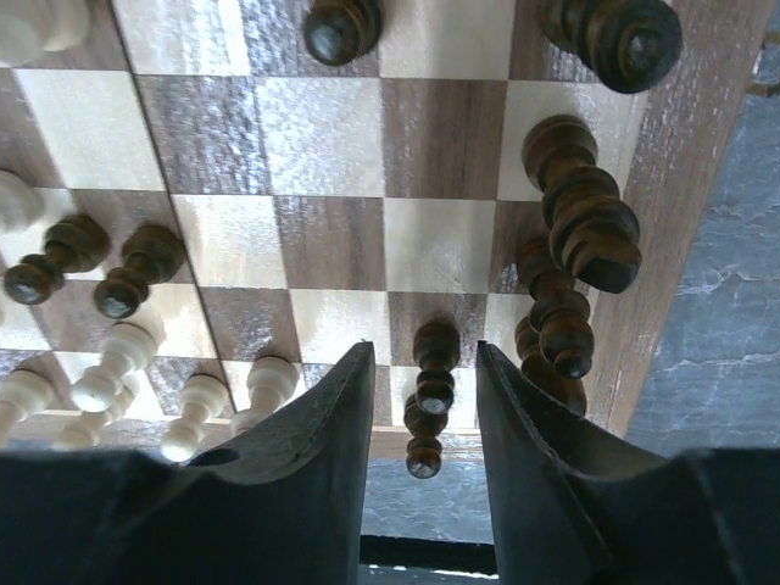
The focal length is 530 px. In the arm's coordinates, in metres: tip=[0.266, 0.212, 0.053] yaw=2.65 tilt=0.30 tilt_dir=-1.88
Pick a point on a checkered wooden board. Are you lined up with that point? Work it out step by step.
Checkered wooden board: at (341, 191)
Where the gripper would land: (427, 323)
Gap right in the picture ≈ -0.022 m
Gap up in the picture ≈ 0.043 m
Picture right, in the arm's axes = (cos(yaw), sin(yaw)) = (cos(2.65), sin(2.65)) = (-0.882, 0.472)
Picture up, in the arm's axes = (-sin(yaw), cos(yaw)) = (-0.472, -0.882)
Move = gap right × picture right + gap up × picture up = -0.022 × (-0.882, 0.472) + 0.043 × (-0.472, -0.882) = (-0.001, -0.048) m
New position = tip + move = (0.266, 0.212) + (-0.001, -0.048) = (0.265, 0.164) m
Distance to move = √((-0.001)² + (-0.048)²) = 0.048 m
Lined up (within 0.02 m)? 0.048 ≥ 0.02, so no
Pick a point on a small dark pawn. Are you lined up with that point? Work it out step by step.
Small dark pawn: at (341, 24)
Where the gripper would land: (427, 323)
Gap right in the picture ≈ -0.012 m
Gap up in the picture ≈ 0.086 m
Picture right, in the arm's axes = (cos(yaw), sin(yaw)) = (cos(2.65), sin(2.65)) = (-0.882, 0.472)
Picture up, in the arm's axes = (-sin(yaw), cos(yaw)) = (-0.472, -0.882)
Move = gap right × picture right + gap up × picture up = -0.012 × (-0.882, 0.472) + 0.086 × (-0.472, -0.882) = (-0.030, -0.082) m
New position = tip + move = (0.266, 0.212) + (-0.030, -0.082) = (0.236, 0.130) m
Distance to move = √((-0.030)² + (-0.082)²) = 0.087 m
Lined up (within 0.02 m)? 0.087 ≥ 0.02, so no
